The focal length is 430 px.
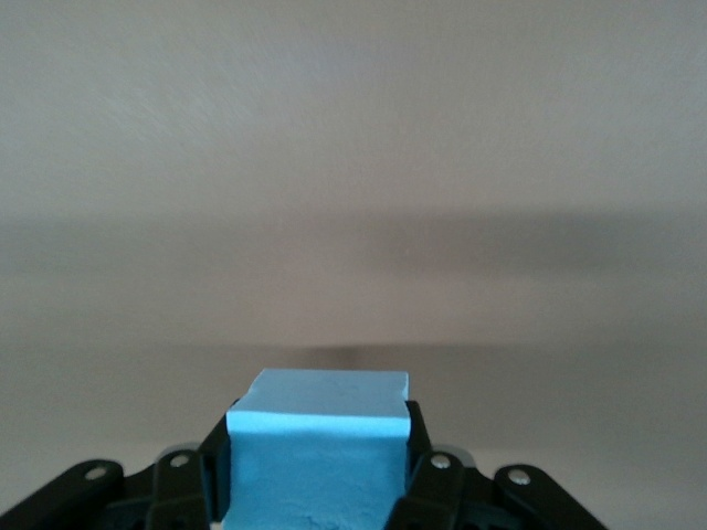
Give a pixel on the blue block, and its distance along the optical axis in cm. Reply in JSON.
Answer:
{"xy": [318, 454], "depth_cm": 12.8}

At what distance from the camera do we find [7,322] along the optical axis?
236mm

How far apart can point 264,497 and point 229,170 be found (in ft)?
0.480

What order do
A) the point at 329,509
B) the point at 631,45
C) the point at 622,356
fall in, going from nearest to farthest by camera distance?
the point at 329,509 → the point at 631,45 → the point at 622,356

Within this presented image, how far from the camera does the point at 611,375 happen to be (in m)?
0.226

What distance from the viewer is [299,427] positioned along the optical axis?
0.129 meters

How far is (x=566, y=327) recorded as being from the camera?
22.0 cm

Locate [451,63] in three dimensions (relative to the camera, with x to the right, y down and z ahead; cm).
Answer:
(4.3, -9.2, 19.3)

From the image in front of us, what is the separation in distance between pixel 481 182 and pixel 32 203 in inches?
8.95

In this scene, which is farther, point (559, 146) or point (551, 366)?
point (551, 366)

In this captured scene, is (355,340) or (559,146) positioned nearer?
(559,146)

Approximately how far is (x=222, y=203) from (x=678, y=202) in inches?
8.72

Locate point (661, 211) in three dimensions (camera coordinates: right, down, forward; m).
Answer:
(0.147, -0.027, 0.204)

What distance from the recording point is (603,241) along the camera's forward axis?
0.209 m

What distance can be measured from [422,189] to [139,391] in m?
0.193

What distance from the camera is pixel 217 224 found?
8.51 inches

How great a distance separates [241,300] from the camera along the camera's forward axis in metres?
0.226

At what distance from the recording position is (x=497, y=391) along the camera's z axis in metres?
0.231
